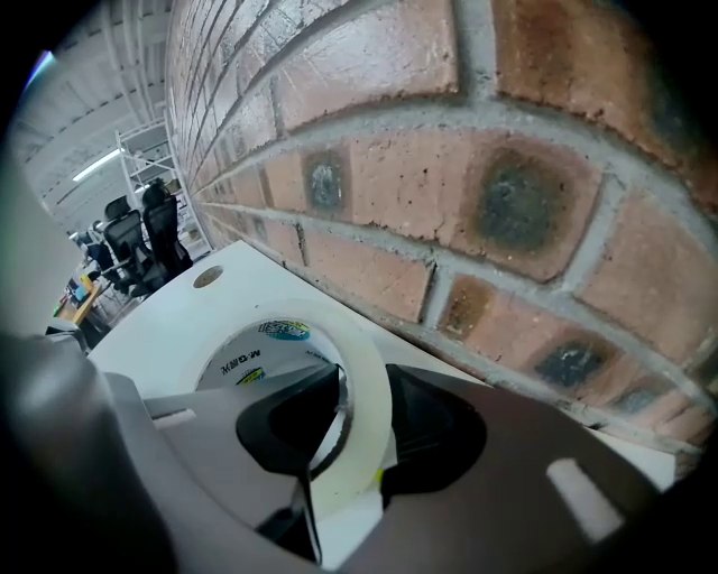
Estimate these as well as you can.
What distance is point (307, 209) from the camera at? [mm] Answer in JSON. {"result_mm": 118}
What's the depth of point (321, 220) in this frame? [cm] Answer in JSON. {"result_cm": 11.5}
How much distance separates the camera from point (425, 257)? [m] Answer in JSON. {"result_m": 0.080}
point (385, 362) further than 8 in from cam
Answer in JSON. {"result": false}
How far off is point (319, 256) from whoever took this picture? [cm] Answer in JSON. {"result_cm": 14.4}
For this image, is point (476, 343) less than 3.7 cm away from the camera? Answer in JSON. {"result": false}
